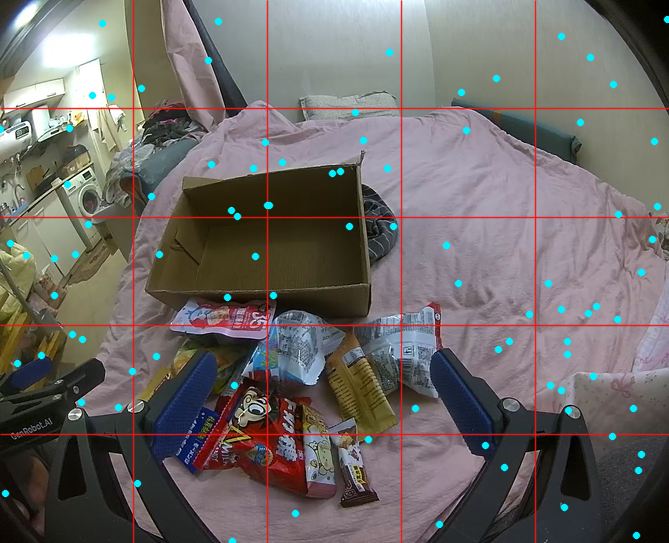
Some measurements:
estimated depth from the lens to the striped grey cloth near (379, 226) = 40.7cm.
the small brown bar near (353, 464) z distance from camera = 17.2cm.
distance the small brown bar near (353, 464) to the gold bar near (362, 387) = 7.6cm.
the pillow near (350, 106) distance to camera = 135.4cm.
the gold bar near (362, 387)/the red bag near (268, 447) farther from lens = The gold bar.
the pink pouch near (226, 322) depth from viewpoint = 24.1cm.
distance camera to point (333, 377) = 24.6cm.
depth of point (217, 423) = 18.2cm.
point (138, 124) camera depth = 234.7cm.
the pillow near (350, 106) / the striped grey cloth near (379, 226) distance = 137.0cm.
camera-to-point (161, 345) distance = 30.4cm.
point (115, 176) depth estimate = 68.4cm.
